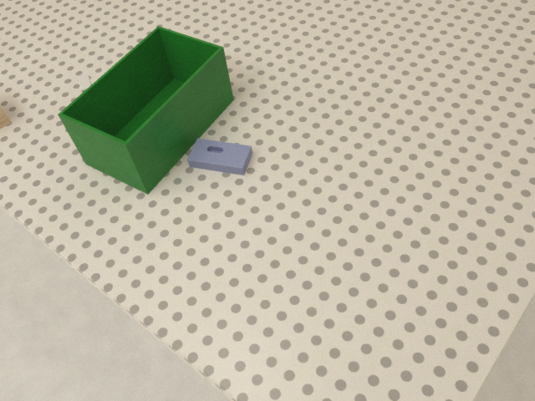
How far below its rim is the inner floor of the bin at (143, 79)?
91 mm.
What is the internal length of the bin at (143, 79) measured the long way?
194 mm.
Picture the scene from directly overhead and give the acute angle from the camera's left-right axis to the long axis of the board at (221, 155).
16°.
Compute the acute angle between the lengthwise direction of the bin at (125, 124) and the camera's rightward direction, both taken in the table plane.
58°.
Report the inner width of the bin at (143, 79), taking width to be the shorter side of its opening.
107 mm.
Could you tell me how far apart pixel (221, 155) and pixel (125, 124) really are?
171 mm.
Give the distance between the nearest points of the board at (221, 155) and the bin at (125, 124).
9 mm.
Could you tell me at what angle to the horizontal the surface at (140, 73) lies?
90°.
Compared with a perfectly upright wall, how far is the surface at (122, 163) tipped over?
0°.
